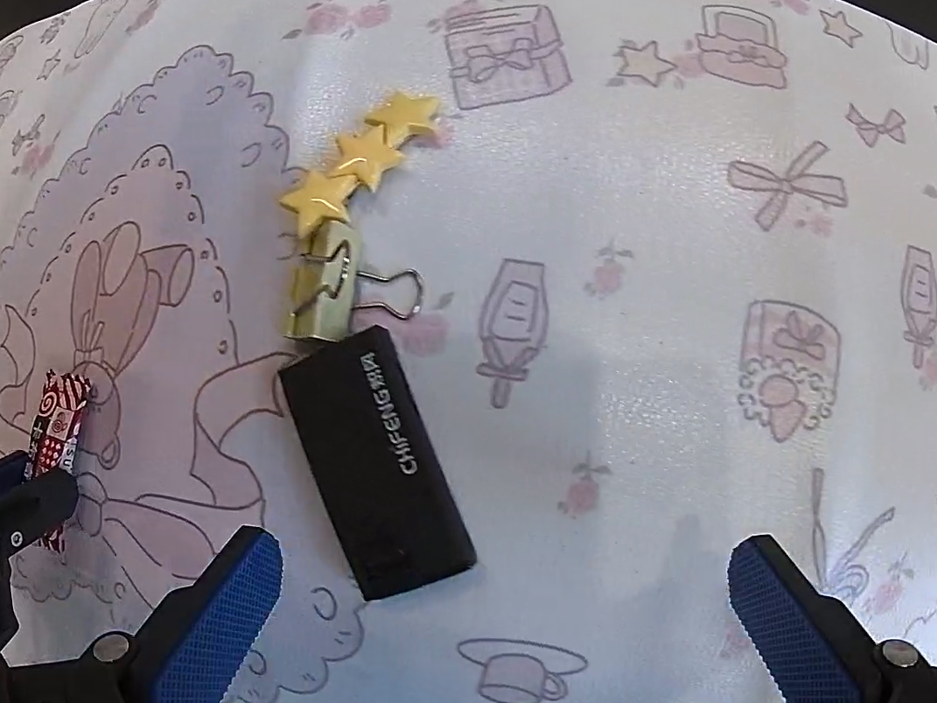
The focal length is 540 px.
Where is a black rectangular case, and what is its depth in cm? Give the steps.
Location: (378, 465)
Endpoints: (326, 343), (422, 586)
Span in pixels = sqrt((422 - 326)^2 + (586 - 343)^2) = 261 px
True span: about 7.6 cm
Depth = focal length * true span / span in pixels = 540 * 7.6 / 261 = 15.7 cm
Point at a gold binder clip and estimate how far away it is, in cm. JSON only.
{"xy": [325, 294], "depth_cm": 15.4}
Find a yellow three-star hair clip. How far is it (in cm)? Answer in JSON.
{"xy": [361, 164], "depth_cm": 15.9}
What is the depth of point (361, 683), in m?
0.151
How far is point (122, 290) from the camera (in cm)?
16.7
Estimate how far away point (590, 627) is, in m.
0.147
